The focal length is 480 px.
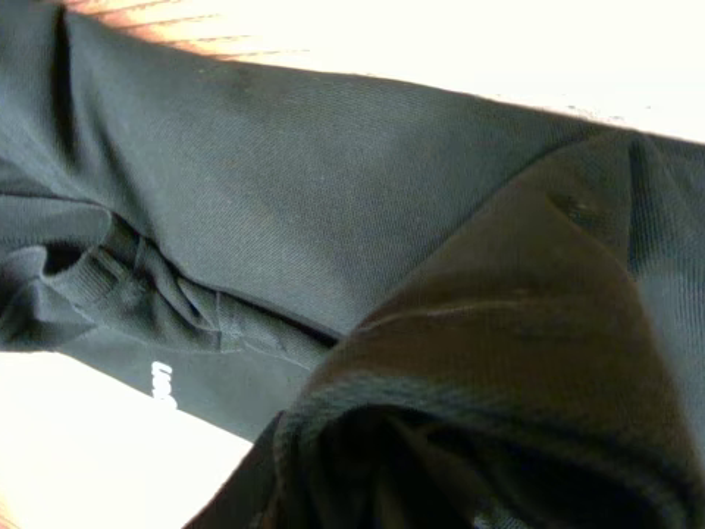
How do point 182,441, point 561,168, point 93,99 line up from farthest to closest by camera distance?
point 182,441, point 93,99, point 561,168

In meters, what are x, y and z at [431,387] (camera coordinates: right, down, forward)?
(0.012, 0.019, 0.076)

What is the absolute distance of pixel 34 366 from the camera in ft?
0.926

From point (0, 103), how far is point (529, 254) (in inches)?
7.87

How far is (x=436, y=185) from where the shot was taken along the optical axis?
0.500 ft

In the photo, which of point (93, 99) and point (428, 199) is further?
point (93, 99)

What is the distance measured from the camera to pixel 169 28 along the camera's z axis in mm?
182

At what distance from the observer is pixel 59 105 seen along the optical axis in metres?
0.179

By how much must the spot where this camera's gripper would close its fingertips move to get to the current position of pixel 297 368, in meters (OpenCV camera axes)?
(-0.017, 0.006, 0.089)

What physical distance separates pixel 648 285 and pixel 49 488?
374mm

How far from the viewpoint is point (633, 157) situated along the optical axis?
13.1 centimetres

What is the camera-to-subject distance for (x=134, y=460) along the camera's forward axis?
10.69 inches

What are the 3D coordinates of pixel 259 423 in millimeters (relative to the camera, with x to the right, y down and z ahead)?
(-41, 70, 207)

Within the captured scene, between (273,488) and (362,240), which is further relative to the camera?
(362,240)

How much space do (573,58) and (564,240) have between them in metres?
0.060

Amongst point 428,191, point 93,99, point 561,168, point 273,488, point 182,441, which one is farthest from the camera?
point 182,441

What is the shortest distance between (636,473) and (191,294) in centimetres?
15.6

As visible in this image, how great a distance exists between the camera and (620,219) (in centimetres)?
12.8

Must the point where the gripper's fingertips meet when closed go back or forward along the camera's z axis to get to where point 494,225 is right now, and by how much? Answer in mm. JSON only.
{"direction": "forward", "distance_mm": 29}

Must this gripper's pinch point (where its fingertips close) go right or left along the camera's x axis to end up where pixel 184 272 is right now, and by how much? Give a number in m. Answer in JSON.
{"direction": "left", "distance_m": 0.063}

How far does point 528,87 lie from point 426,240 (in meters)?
0.055

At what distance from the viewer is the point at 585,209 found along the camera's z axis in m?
0.127

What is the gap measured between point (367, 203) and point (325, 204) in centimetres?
1.5

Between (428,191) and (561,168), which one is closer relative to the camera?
(561,168)

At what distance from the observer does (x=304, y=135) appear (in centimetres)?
16.0

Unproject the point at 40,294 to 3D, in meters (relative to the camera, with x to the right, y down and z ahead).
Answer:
(-0.136, 0.013, 0.199)

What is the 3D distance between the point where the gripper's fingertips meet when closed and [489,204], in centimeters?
7.7
